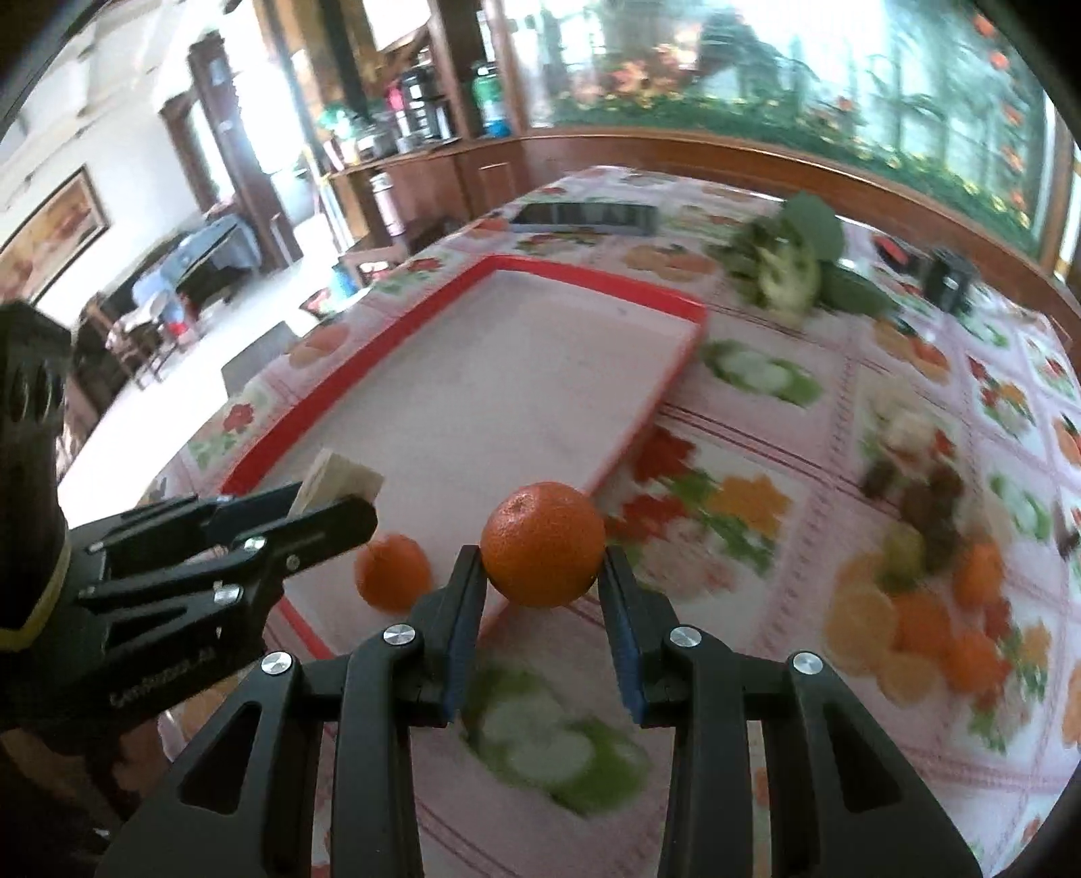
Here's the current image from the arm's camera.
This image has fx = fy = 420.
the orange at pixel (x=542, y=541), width 3.3 centimetres
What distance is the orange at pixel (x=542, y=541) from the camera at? 10.2 centimetres
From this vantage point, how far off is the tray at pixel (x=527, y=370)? 27.1 centimetres
